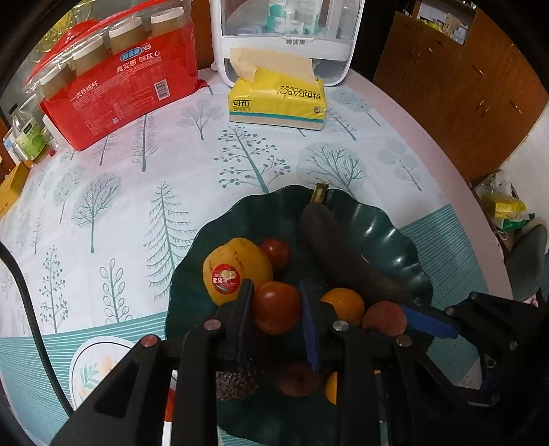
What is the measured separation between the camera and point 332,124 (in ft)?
0.945

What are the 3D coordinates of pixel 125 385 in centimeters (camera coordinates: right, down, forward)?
(-5.1, 5.3, 4.5)

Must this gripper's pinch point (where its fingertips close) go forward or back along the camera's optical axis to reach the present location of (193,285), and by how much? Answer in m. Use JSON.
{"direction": "forward", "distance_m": 0.030}

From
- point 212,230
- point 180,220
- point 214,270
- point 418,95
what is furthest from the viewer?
point 418,95

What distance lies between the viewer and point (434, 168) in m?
0.272

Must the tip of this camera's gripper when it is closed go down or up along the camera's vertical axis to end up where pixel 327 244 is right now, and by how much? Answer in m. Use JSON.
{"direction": "up", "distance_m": 0.025}

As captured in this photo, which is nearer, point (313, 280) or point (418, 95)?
point (313, 280)

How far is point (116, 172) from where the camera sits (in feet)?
0.768

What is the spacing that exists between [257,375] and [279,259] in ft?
0.299

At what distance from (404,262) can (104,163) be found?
1.394 ft

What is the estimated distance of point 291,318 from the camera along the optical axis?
0.104m

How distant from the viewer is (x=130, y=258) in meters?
0.186

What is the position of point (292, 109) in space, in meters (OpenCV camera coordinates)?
(0.026, -0.165, 0.248)

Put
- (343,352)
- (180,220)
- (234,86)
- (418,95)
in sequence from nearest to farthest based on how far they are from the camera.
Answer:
1. (343,352)
2. (180,220)
3. (234,86)
4. (418,95)

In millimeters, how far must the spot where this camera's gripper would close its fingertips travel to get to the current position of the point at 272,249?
44

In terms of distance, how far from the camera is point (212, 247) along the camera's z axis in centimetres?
17.3

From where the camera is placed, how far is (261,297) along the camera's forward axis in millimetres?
107

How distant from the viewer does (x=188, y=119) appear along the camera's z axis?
0.921ft

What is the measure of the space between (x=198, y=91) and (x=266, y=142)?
215 millimetres

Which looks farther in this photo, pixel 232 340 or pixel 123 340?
pixel 123 340

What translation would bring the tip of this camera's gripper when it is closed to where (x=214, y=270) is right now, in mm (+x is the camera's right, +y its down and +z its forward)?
(-38, -10, 4)

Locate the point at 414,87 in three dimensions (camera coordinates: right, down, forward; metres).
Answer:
(1.153, -1.183, 1.122)

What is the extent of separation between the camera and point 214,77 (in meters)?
0.351

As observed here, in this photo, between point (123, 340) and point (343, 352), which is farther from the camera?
point (123, 340)

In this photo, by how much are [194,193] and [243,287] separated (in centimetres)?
15.2

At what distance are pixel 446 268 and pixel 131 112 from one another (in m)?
0.546

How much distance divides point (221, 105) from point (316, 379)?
382mm
